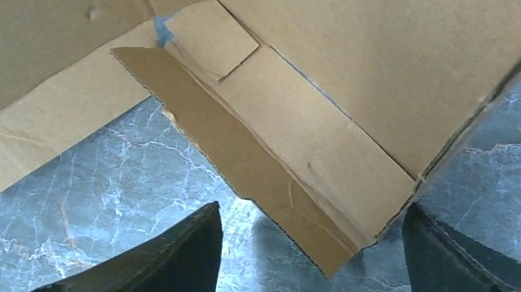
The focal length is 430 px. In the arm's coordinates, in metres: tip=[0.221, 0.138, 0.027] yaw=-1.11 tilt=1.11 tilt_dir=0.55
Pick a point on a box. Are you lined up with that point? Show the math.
Box: at (342, 40)
Going straight down, the gripper lands at: (318, 215)
Error right in the picture ≈ 0.014 m
Error up in the picture ≈ 0.051 m
Picture right, in the arm's axes = (cos(yaw), sin(yaw)) = (cos(-1.11), sin(-1.11)) = (0.445, -0.896)
Picture up, in the arm's axes = (-sin(yaw), cos(yaw)) = (0.896, 0.445)
Move = error right * picture right + error up * picture up = 0.014 * (0.445, -0.896) + 0.051 * (0.896, 0.445) = (0.052, 0.010) m
Target = tip + move = (0.221, 0.138) + (0.052, 0.010) = (0.273, 0.148) m
Length of the move = sqrt(0.052^2 + 0.010^2) = 0.053 m
Lined up (within 0.02 m)? 0.053 >= 0.02, so no
